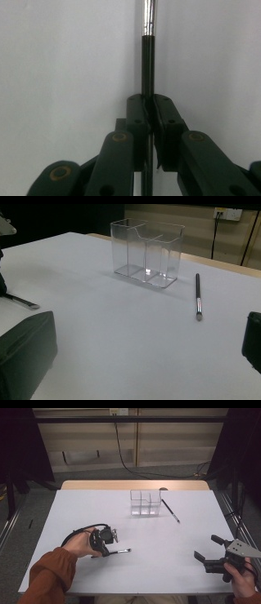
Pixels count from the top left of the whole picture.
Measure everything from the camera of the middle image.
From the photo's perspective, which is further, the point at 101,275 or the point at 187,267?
the point at 187,267

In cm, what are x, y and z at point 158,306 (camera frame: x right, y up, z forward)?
(4.5, -0.7, 30.9)

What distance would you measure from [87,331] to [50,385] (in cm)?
8.4

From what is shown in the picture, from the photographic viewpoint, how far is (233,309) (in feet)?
0.98

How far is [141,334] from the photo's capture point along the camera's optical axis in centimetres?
25.4

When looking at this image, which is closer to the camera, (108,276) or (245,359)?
(245,359)

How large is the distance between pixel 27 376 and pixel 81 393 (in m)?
0.14

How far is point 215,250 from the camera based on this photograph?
143.7cm

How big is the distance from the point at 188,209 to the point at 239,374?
4.805 feet

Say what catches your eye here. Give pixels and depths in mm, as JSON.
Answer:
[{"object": "pen", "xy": [24, 302], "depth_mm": 311}]

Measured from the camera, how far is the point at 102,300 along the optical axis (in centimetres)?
32.6

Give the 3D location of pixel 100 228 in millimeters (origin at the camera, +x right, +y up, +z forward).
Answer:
(-200, 489, 1285)

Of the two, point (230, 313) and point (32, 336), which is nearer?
point (32, 336)

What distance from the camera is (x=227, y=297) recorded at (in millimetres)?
328

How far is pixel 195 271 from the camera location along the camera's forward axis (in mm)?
417

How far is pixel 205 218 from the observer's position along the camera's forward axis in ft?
4.52

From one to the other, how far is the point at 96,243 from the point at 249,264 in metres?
1.22

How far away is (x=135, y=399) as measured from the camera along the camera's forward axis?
180mm
